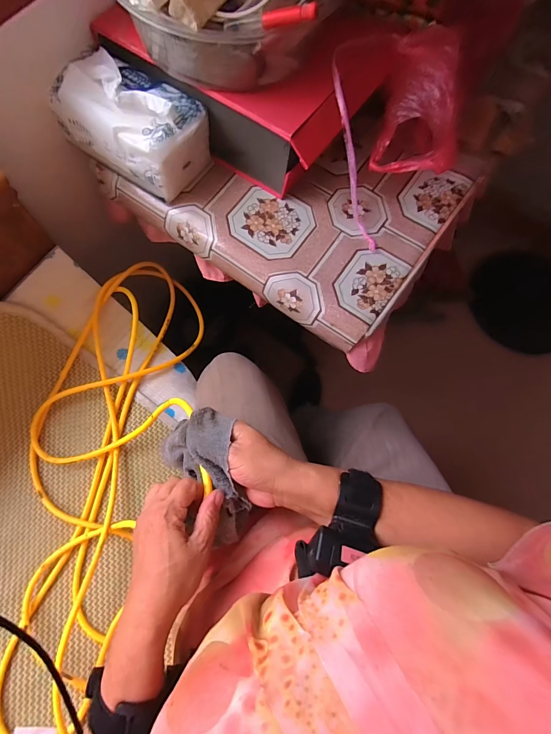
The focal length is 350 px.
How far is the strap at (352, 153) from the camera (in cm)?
38.8
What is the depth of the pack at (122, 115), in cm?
41.1
